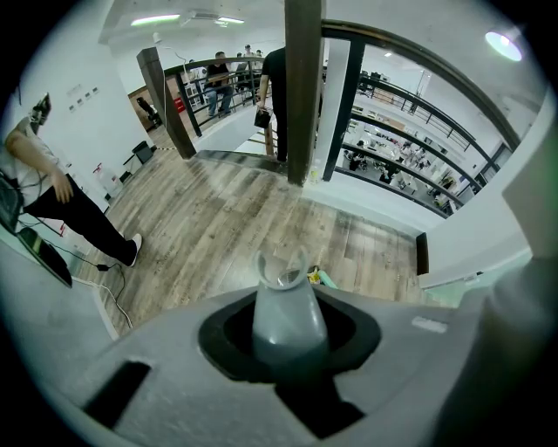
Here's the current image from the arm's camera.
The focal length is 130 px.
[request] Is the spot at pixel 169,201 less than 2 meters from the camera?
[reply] yes
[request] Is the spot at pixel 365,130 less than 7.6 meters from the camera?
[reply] yes
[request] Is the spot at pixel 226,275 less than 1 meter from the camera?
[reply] yes
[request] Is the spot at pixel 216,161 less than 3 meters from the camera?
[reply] yes
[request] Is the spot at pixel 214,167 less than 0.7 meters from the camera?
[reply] no
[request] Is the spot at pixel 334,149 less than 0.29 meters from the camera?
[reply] no
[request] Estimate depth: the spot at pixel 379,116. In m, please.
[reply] 3.62 meters
